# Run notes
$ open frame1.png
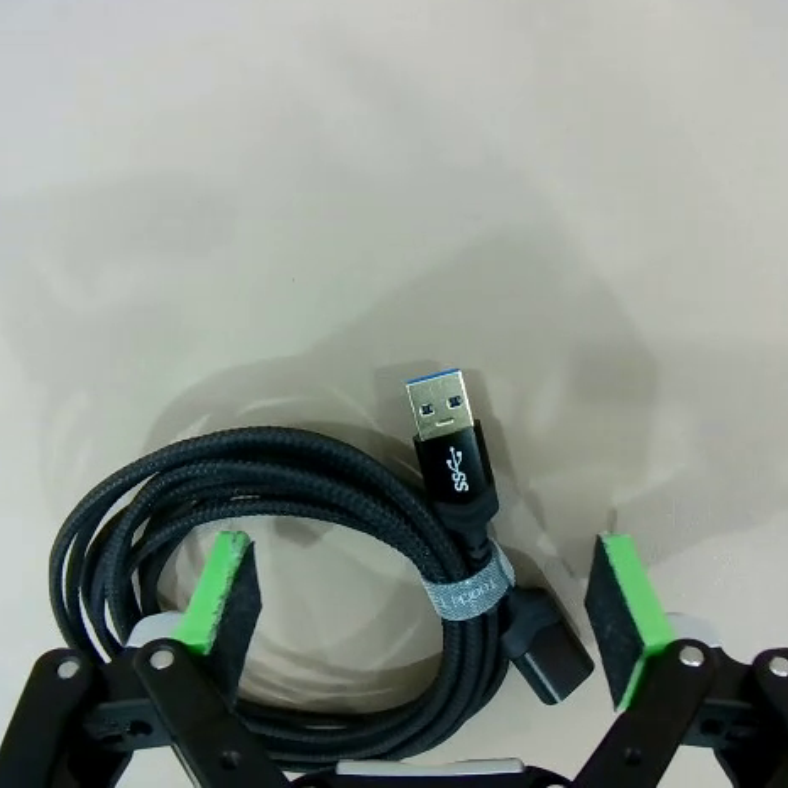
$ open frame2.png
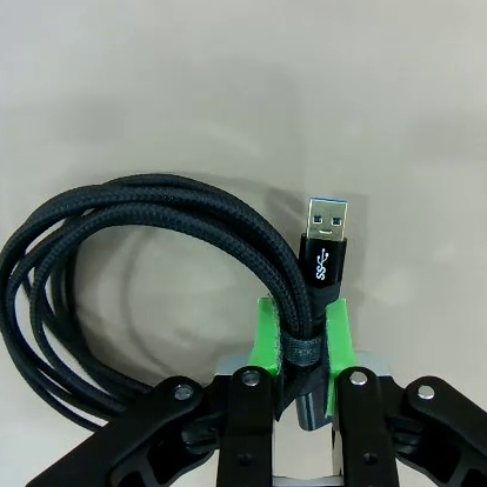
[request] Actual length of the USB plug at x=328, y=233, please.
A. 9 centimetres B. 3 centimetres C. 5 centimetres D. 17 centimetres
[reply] B
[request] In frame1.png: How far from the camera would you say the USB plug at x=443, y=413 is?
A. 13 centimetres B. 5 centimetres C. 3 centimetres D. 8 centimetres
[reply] A
